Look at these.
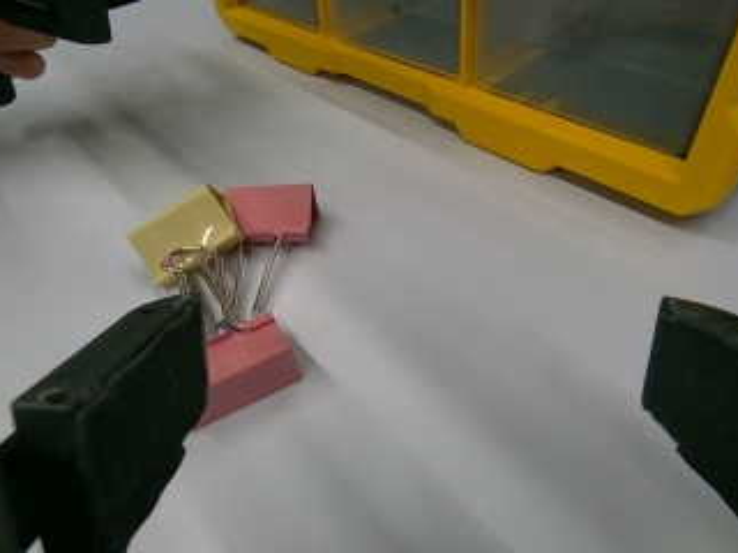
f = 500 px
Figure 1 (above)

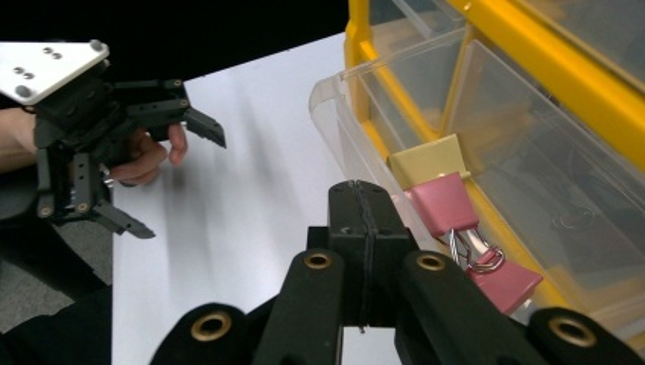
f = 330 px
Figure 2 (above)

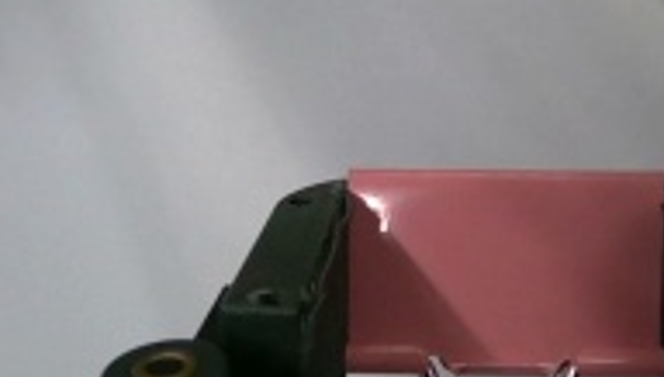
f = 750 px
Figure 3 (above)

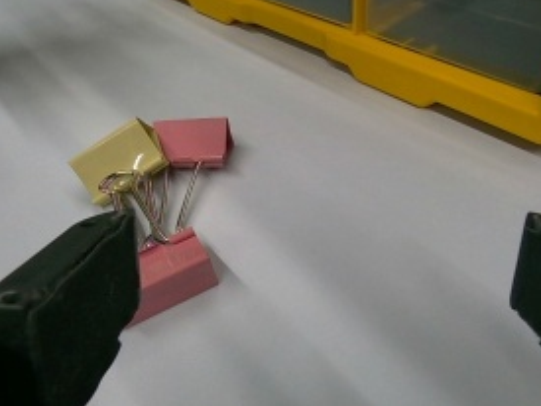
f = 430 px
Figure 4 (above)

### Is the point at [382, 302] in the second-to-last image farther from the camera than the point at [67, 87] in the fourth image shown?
No

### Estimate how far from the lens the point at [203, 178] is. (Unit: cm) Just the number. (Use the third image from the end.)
37.0

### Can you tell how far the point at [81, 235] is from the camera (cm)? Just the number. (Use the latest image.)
7.8

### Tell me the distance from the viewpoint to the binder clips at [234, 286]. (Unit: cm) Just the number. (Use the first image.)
21.4

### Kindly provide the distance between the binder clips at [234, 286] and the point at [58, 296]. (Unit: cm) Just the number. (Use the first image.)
8.3

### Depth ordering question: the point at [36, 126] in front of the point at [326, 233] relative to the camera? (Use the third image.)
No

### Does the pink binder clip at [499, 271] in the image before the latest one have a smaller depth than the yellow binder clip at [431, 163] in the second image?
Yes

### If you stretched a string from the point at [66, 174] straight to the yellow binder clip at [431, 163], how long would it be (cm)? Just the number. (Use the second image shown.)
25.8

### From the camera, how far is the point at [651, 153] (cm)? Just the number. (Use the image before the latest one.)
17.0

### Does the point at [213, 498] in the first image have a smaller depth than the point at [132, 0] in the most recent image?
Yes

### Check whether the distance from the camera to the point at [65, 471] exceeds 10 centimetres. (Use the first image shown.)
No

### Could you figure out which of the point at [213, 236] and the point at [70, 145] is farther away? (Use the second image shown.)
point at [213, 236]

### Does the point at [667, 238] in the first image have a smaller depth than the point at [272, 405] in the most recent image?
No

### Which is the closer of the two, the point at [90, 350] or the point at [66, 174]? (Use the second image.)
point at [66, 174]

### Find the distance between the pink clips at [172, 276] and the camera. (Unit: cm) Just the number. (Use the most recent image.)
16.6

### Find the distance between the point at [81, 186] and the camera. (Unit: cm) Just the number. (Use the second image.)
23.3

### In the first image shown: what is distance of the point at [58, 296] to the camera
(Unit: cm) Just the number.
22.6

